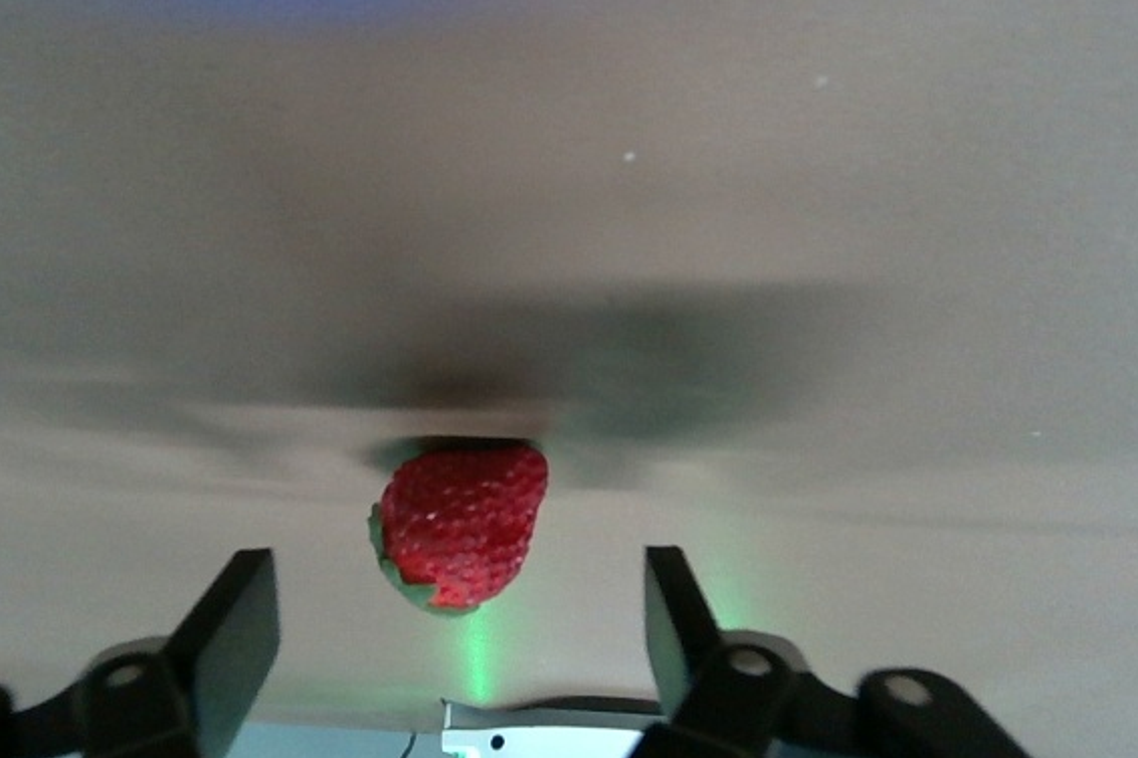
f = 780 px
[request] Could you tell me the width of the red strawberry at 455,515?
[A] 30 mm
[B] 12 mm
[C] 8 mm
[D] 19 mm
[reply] A
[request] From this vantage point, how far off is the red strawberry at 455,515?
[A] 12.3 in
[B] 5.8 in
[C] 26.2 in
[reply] B
